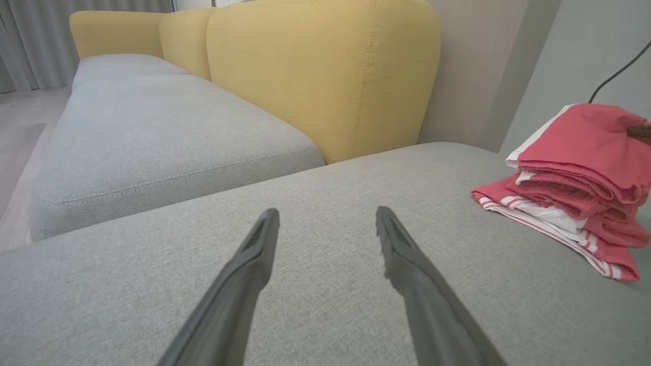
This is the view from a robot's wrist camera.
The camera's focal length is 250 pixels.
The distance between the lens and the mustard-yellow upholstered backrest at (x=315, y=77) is 0.64 metres.
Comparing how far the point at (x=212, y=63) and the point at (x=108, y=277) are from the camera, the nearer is the point at (x=108, y=277).
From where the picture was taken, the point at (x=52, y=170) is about 0.40 metres away.
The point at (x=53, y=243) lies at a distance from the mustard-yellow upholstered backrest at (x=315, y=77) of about 0.59 metres.
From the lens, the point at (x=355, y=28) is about 0.53 metres away.
